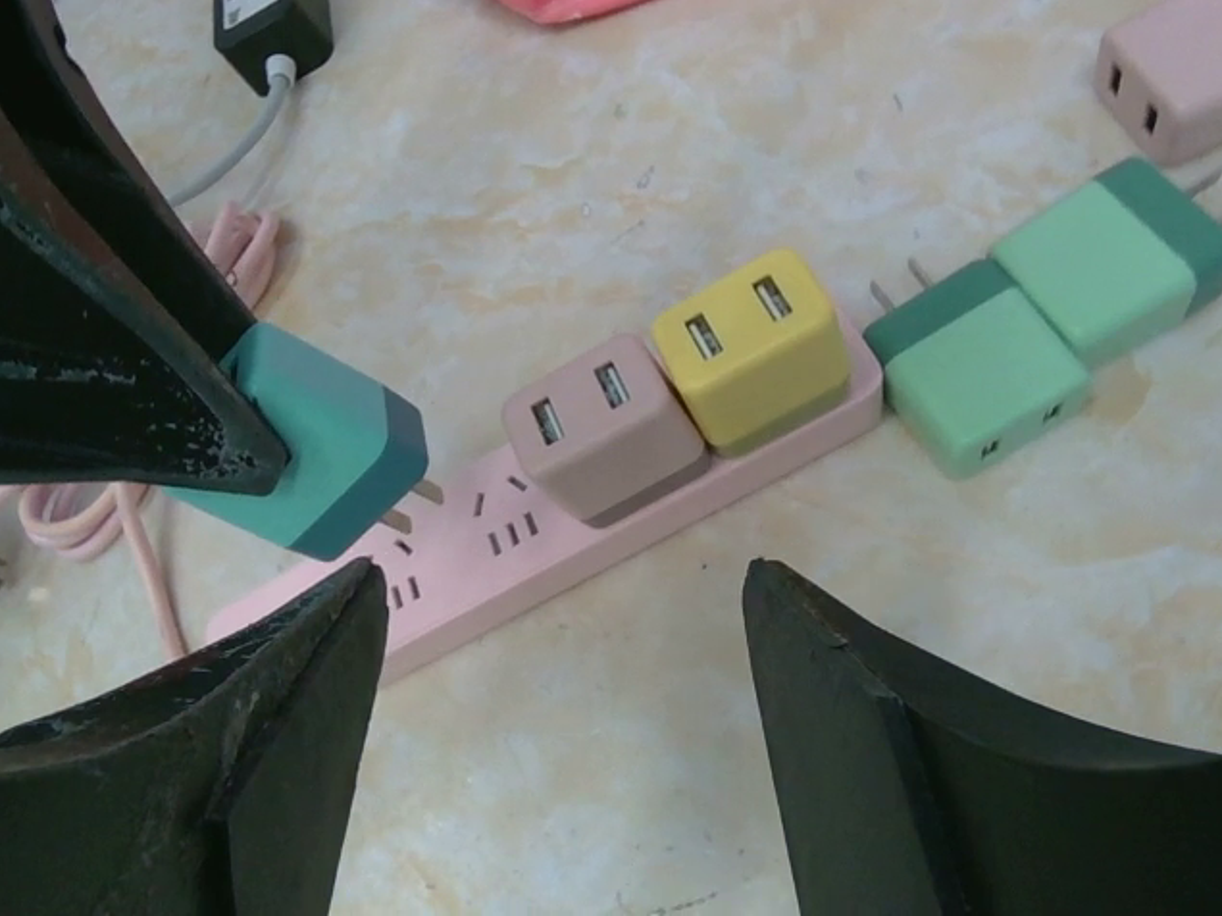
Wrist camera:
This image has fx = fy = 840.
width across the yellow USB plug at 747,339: 3.9 cm
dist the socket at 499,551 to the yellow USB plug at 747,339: 10.1 cm
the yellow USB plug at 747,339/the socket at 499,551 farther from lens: The socket
